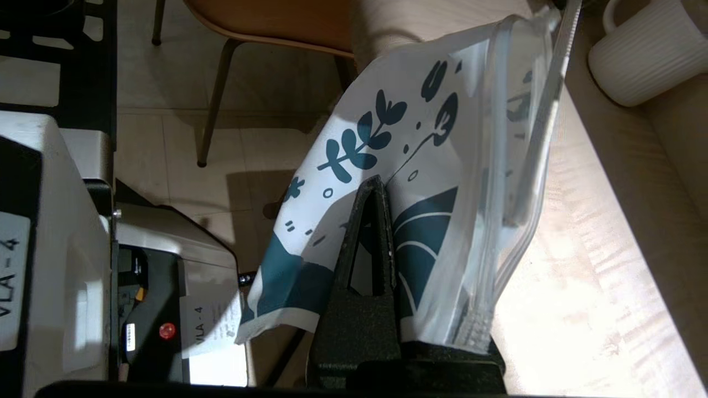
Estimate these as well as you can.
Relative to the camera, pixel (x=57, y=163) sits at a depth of 0.146 metres.
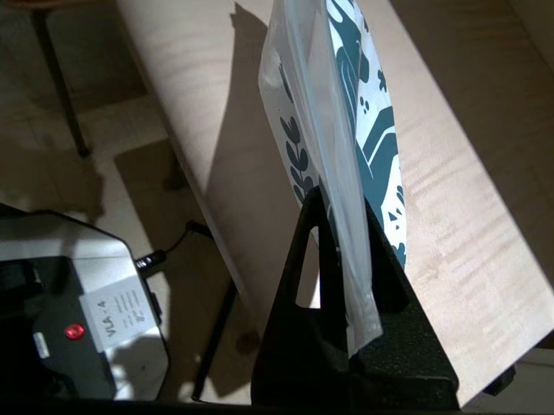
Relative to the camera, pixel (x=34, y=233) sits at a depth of 0.685 metres.
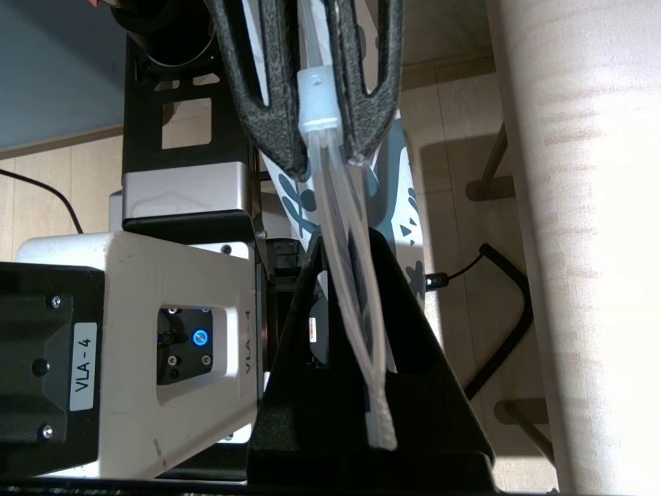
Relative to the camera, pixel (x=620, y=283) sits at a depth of 0.218 metres.
